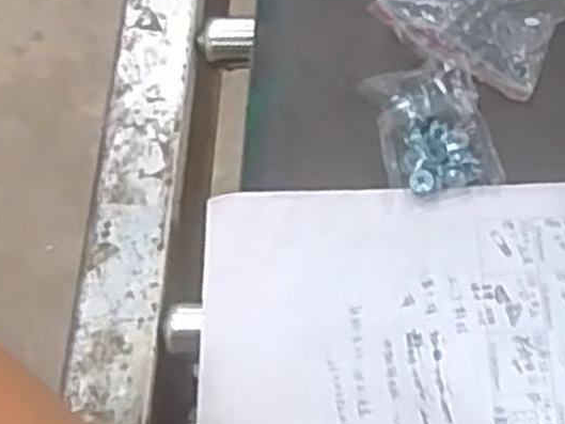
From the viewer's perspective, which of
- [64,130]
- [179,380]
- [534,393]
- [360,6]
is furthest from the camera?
[64,130]

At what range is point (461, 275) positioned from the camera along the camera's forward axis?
48.0cm

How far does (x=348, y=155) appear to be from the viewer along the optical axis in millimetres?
519

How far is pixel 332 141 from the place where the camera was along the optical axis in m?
0.524

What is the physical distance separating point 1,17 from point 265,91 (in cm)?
130.6

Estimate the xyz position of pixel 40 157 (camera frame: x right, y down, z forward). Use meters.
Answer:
(-0.429, -0.100, 1.604)

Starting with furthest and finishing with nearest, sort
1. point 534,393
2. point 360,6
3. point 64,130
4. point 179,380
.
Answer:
point 64,130 > point 360,6 > point 179,380 > point 534,393

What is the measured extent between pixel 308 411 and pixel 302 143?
161mm

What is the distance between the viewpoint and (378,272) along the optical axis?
48.8 centimetres

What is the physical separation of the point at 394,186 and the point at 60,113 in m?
1.231

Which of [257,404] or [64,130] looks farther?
[64,130]

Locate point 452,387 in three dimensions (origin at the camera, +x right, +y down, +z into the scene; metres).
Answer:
(0.092, 0.094, 0.458)

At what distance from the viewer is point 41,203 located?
5.143 feet

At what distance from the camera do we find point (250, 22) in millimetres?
588

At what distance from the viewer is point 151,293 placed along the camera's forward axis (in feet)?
1.677

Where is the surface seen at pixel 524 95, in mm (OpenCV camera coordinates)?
(154, -74, 526)

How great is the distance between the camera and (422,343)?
1.539 feet

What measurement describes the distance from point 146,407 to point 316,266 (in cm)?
11.9

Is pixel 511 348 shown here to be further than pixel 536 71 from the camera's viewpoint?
No

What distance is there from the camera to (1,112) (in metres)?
1.642

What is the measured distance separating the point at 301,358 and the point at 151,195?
14.1 cm

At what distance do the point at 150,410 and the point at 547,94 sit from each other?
0.303m

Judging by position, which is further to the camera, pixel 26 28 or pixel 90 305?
pixel 26 28
